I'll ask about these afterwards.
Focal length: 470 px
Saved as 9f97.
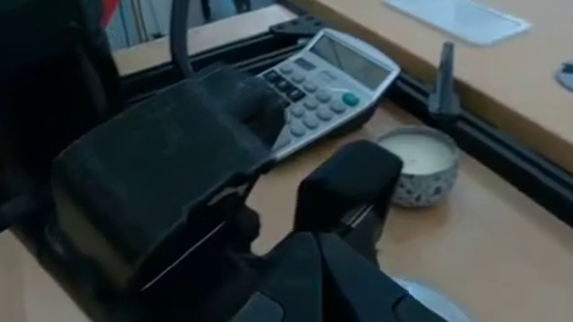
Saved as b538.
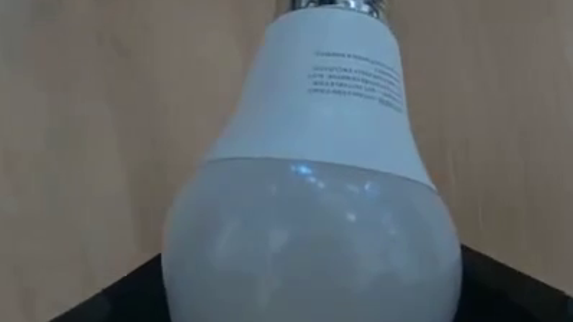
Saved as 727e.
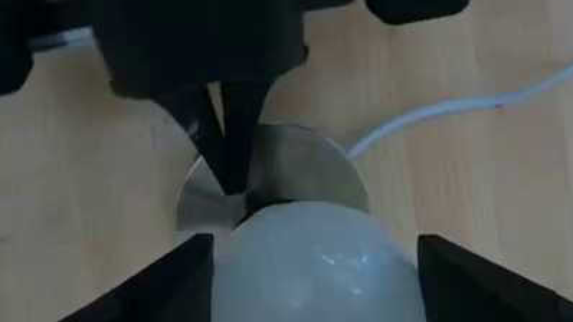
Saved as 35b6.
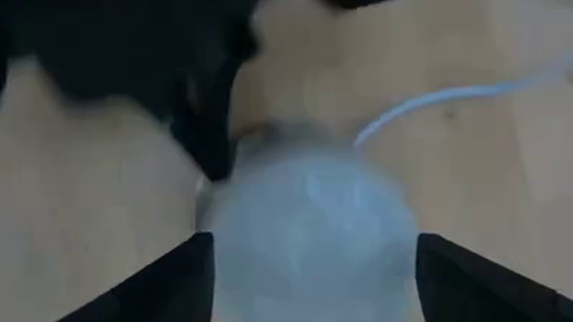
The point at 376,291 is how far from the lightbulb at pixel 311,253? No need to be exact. 20 mm
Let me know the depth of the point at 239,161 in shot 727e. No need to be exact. 205 mm
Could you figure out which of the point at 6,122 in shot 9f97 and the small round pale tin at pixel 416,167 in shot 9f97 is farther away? The small round pale tin at pixel 416,167 in shot 9f97
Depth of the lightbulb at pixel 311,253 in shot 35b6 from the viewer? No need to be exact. 123 mm
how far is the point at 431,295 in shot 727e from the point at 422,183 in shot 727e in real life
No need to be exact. 167 mm
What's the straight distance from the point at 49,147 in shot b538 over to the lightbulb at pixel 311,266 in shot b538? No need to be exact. 111 mm
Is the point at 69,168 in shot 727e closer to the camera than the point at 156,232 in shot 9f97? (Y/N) N
